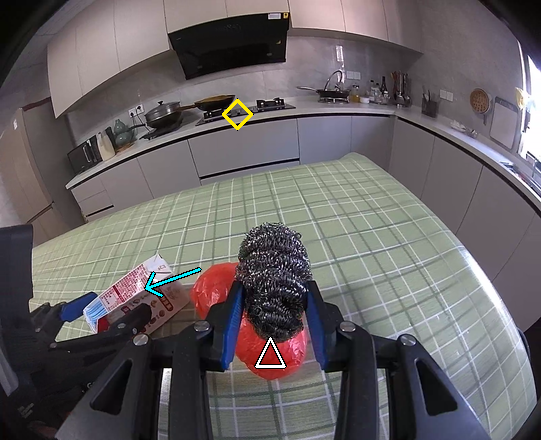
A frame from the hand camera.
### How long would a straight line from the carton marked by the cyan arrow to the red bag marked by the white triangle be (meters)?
0.12 metres

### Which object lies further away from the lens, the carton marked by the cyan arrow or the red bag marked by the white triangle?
the carton

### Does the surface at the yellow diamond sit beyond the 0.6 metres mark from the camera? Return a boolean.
true

